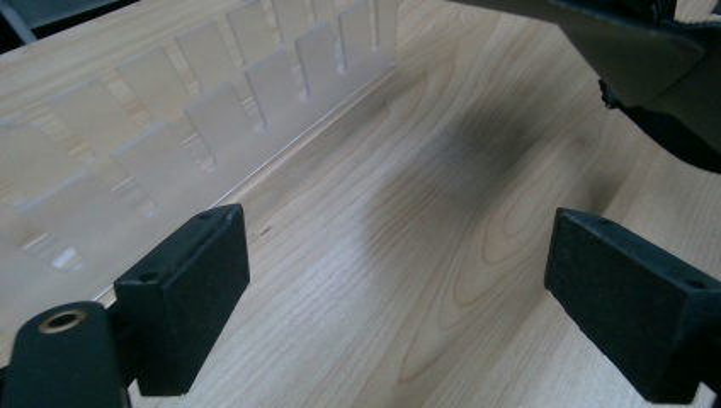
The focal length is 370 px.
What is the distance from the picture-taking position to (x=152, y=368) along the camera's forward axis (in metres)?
0.069

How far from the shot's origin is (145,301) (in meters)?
0.064

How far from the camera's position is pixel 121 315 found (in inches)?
2.56

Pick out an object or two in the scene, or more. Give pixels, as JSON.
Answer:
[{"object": "clear plastic slotted rack", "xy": [211, 109]}]

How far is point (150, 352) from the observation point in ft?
0.221
